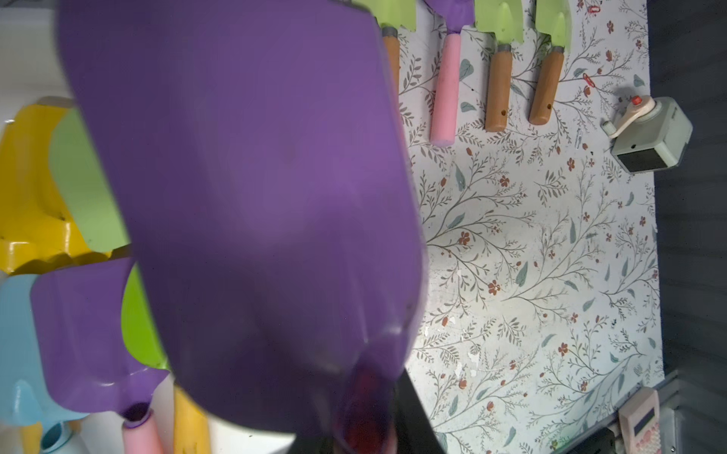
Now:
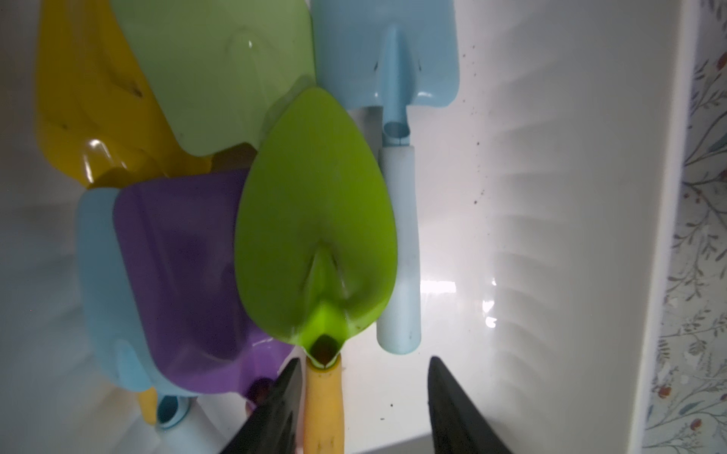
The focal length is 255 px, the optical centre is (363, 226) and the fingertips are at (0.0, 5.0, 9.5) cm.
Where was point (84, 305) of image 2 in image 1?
out of view
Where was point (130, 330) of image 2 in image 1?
[31, 372]
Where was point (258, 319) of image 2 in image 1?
[136, 355]
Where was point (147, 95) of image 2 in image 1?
[69, 219]
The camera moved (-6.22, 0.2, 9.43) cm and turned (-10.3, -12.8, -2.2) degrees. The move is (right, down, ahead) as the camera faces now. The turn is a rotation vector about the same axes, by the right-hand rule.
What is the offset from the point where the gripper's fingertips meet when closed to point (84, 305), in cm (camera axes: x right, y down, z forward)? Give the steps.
In image 1: out of view, so can't triangulate
Depth ≈ 10.9 cm
Right of the camera ≈ -12.0 cm
Down from the camera ≈ 3.2 cm
From the fingertips = (right, down, depth) − fingertips = (-12.0, 3.2, 10.9) − (0.0, 5.0, 9.5) = (-12.0, -1.8, 1.4) cm
Between the fingers? no
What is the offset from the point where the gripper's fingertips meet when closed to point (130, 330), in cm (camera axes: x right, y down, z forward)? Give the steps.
In image 1: (31, 372)
Lens distortion: small, but non-square pixels can throw off triangulation
Depth ≈ 10.1 cm
Right of the camera ≈ -9.2 cm
Down from the camera ≈ 3.9 cm
From the fingertips = (right, down, depth) − fingertips = (-9.2, 3.9, 10.1) − (0.0, 5.0, 9.5) = (-9.2, -1.1, 0.6) cm
Between the fingers? no
